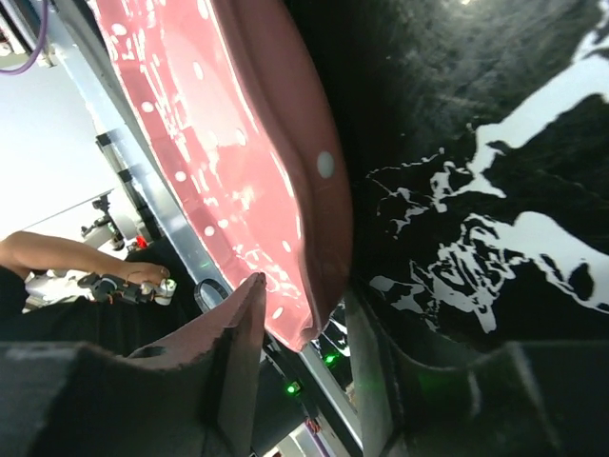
[request] From this vantage point, how far off is the point at <152, 81>? A rough figure will do.
[reply] about 21 centimeters
[request] From this vantage point, how far off is the point at <333, 150>? A rough figure will do.
[reply] about 10 centimeters
[request] From this vantage point, how far off is the point at <494, 247>? A rough figure will do.
[reply] about 8 centimeters
[request] From this vantage point, how far off is the point at <270, 396>? A rough figure will do.
[reply] about 30 centimeters
